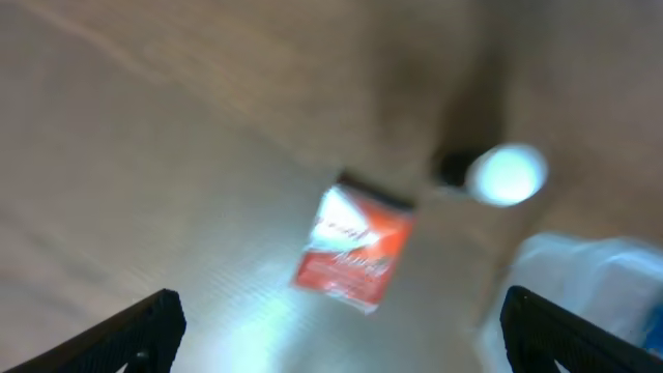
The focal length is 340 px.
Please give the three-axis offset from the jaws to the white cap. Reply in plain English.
Roughly 8.9 cm to the right, 0.4 cm up and 8.6 cm forward.
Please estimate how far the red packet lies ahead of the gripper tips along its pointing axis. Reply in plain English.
14.6 cm in the pointing direction.
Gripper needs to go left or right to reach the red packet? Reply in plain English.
That's right.
